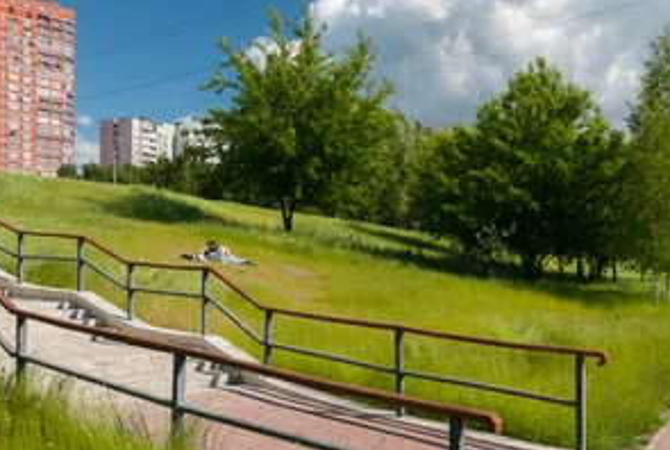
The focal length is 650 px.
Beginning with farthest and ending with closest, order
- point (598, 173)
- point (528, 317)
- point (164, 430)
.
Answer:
point (598, 173), point (528, 317), point (164, 430)

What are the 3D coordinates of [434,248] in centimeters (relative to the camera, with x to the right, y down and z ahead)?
(639, 151, 4037)

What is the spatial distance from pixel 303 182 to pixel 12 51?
67922mm

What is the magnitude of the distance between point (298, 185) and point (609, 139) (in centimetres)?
1610

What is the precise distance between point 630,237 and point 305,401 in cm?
2428

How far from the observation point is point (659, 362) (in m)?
10.2

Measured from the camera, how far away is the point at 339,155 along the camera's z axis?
101 feet

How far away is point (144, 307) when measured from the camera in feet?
42.0

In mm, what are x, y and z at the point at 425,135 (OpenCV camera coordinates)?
(10361, -10054, 71939)

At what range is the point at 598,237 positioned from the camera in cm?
3142

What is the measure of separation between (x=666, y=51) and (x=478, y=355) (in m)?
30.8

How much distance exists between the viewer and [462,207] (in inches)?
1301

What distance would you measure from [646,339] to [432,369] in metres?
6.31

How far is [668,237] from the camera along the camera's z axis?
26405 mm

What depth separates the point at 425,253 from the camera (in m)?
35.8

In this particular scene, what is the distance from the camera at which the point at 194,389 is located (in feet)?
27.1

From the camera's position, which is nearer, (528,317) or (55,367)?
(55,367)

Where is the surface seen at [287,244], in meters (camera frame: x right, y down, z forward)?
(-1.75, 0.78, 27.23)

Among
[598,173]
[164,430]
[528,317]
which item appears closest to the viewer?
[164,430]

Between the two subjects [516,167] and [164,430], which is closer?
[164,430]

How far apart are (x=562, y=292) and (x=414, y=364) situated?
20289mm

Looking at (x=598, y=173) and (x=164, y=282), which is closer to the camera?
(x=164, y=282)

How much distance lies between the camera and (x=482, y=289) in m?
23.4
